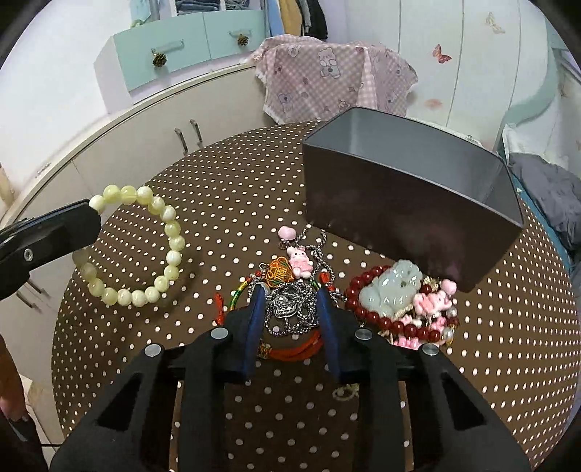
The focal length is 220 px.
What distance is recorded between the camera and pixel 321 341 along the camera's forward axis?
0.368 ft

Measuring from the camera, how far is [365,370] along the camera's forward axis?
0.204 feet

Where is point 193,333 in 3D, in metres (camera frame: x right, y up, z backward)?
(-0.058, -0.059, -0.120)

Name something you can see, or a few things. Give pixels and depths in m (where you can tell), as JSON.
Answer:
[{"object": "red cord", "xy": [291, 353]}, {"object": "silver chain necklace", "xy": [291, 309]}, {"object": "dark grey box", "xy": [399, 203], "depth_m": 0.112}, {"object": "bracelet", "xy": [171, 232]}]

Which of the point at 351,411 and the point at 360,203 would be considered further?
the point at 360,203

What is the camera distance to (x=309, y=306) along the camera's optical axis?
0.412 ft

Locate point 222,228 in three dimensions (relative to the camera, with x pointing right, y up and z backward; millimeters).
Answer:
(-53, 8, -177)

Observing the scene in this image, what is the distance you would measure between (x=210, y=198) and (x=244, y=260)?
85 mm

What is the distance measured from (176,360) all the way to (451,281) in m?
0.156

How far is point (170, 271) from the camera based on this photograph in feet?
0.401

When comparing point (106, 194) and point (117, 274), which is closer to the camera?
point (106, 194)

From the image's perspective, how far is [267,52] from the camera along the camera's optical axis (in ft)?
2.325

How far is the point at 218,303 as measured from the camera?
0.133 meters

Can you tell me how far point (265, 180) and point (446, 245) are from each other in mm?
167

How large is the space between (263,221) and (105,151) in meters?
0.601

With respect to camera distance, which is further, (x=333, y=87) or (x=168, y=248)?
(x=333, y=87)

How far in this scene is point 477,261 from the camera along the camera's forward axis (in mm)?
99

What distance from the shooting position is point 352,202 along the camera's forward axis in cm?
13.3
